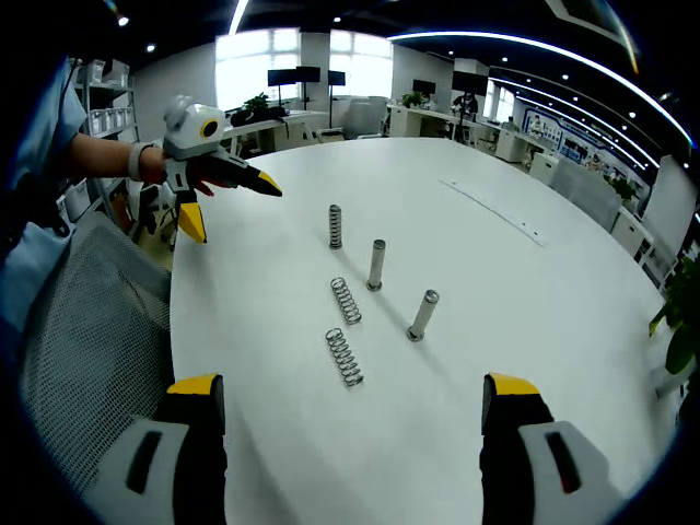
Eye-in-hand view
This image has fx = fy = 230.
(1) Need depth of the surface at (482,342) from the camera. (Unit: cm) Digits only.
Solution: 20.1
(2) Give me the depth of the surface at (342,448). (Unit: cm) Digits only.
Solution: 13.3
(3) please estimate depth for the surface at (364,415)
(Unit: cm) Digits only.
Solution: 15.5
(4) How far into the scene is the surface at (453,263), counting from the camera (cm)? Digits only.
Solution: 28.9
(5) What is the distance between the surface at (453,263) and the surface at (276,360), measured point to point (cm)? Digits only.
Solution: 24.5
